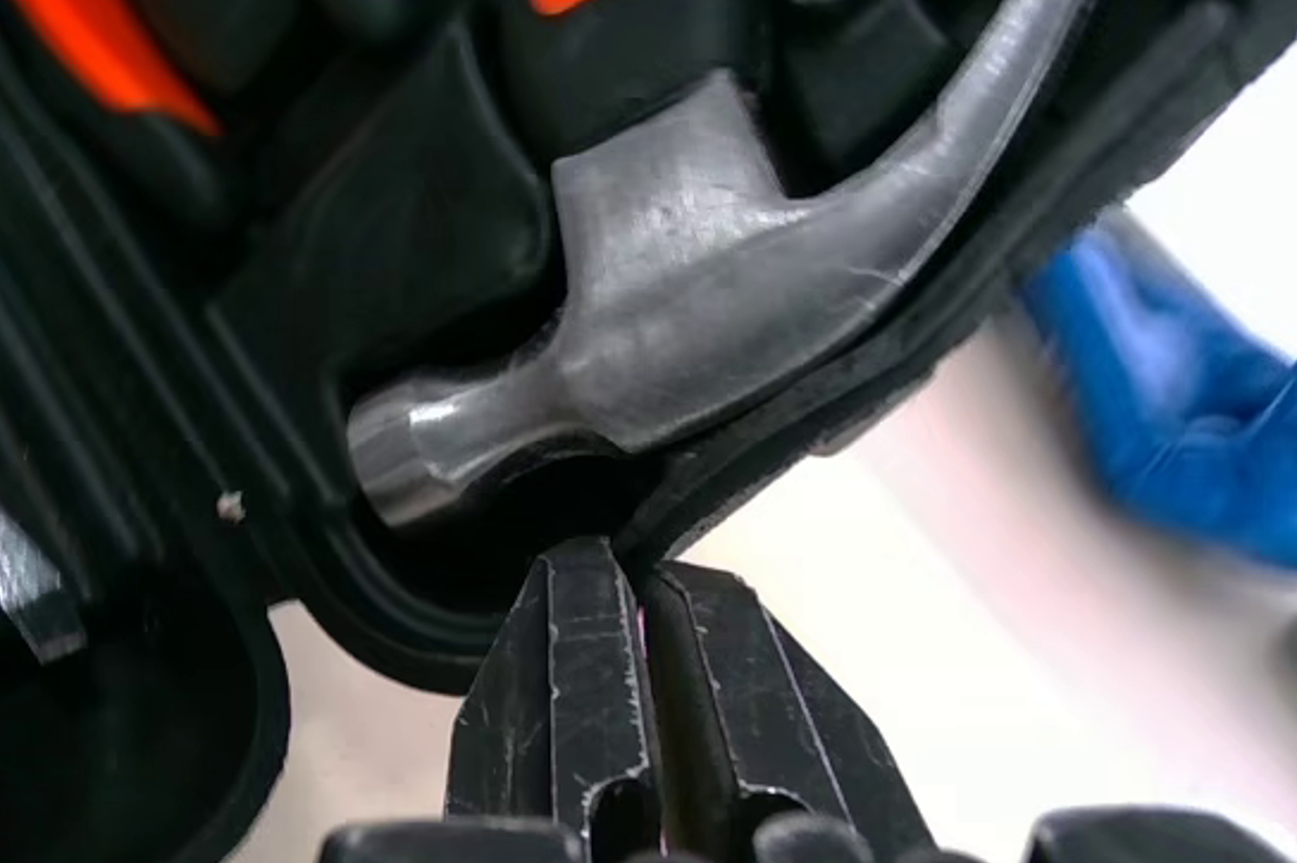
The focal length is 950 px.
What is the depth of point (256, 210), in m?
0.131
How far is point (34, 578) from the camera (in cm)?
11.9
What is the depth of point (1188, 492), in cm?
33.4
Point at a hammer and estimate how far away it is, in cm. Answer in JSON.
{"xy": [764, 268], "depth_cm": 9.7}
